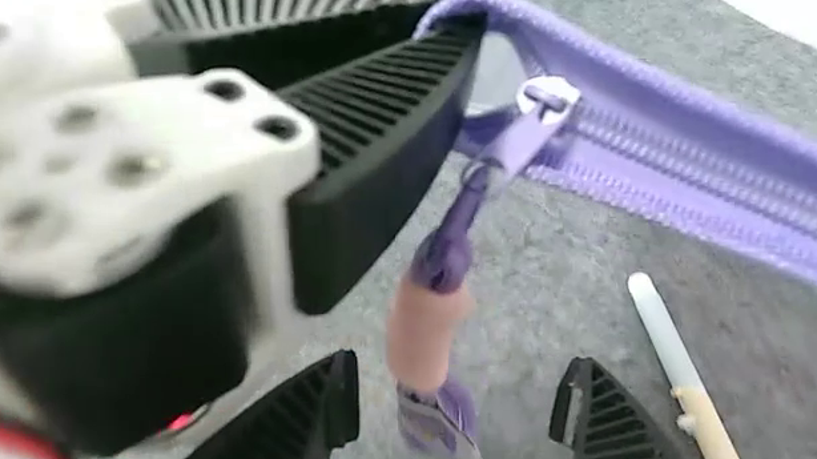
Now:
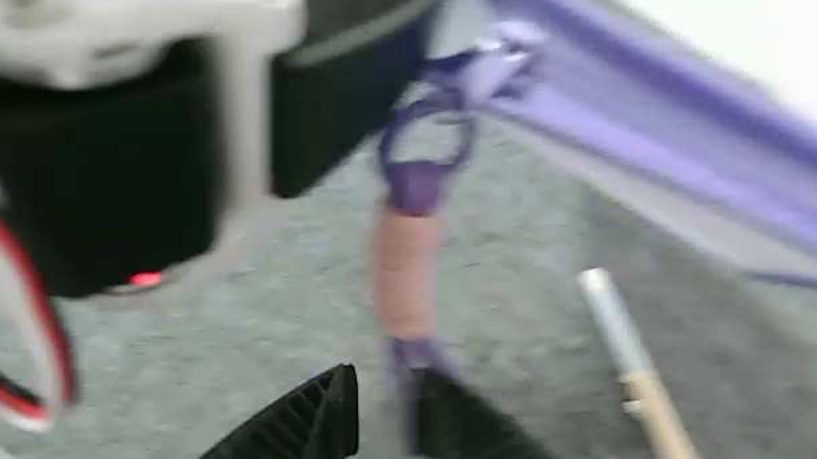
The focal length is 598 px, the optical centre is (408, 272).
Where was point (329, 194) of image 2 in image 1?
hidden
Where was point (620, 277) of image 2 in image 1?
[668, 278]
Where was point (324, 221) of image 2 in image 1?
hidden
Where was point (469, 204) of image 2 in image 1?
[505, 208]
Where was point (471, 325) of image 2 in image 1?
[512, 339]
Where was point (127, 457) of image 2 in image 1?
out of view
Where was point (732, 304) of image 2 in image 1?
[791, 304]
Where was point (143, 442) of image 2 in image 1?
out of view
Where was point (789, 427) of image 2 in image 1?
out of view
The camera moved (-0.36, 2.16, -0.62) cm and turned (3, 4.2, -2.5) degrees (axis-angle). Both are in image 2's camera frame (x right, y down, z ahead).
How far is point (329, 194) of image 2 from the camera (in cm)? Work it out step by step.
Same point in image 1: hidden, so can't triangulate
Estimated depth ≈ 31.6 cm
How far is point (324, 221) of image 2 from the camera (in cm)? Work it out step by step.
Same point in image 1: hidden, so can't triangulate
Estimated depth ≈ 30.6 cm
